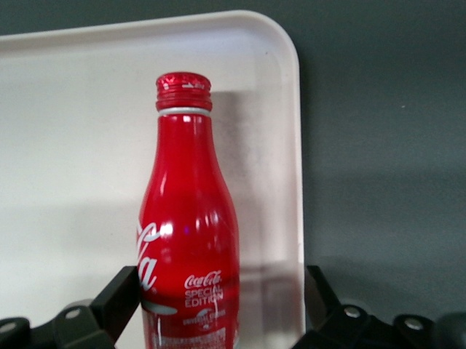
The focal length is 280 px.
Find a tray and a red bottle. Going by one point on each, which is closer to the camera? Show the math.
Tray: at (88, 109), depth ≈ 18.2 cm
Red bottle: at (188, 241), depth ≈ 12.6 cm
Depths: 12.6 < 18.2
Closer to the camera: red bottle
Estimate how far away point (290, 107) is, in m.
0.166
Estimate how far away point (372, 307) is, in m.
0.165
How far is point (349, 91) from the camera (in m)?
0.163
